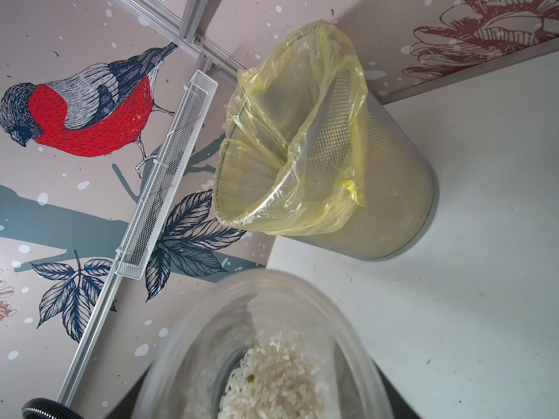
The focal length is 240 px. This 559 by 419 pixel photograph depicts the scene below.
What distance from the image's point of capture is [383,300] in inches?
15.85

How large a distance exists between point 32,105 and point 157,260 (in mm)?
405

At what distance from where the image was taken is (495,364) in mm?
285

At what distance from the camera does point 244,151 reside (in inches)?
17.16

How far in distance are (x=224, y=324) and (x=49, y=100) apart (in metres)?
0.652

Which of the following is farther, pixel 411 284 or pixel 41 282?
pixel 41 282

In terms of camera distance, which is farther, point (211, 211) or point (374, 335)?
point (211, 211)

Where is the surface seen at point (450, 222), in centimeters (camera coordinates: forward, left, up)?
(36.5, -25.1, -1.7)

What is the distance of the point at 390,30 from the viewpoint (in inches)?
17.04

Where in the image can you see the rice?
[270, 377]

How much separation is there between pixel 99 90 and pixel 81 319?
49.4 cm

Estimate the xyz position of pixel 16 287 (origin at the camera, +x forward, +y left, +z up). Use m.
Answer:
(0.454, 0.550, -0.151)

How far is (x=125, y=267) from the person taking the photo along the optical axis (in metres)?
0.487

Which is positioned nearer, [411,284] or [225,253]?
[411,284]

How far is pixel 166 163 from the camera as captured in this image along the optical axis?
1.811ft

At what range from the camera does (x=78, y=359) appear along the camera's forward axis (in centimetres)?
50.1

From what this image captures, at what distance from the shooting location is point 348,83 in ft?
0.714

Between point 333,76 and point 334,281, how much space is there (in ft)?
1.245
